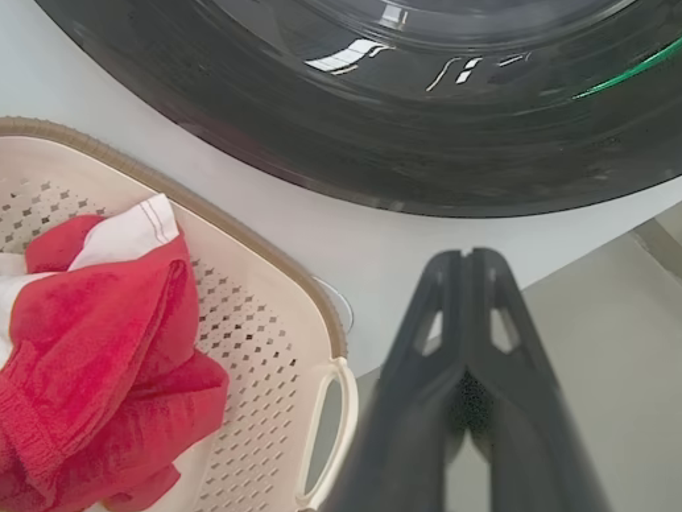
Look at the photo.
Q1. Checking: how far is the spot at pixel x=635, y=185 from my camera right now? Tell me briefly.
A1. 0.359 m, roughly.

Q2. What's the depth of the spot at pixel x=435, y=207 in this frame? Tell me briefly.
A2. 0.416 m.

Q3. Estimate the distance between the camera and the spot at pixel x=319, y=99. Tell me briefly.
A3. Roughly 0.419 m from the viewpoint.

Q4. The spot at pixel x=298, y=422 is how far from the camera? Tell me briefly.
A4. Approximately 0.523 m.

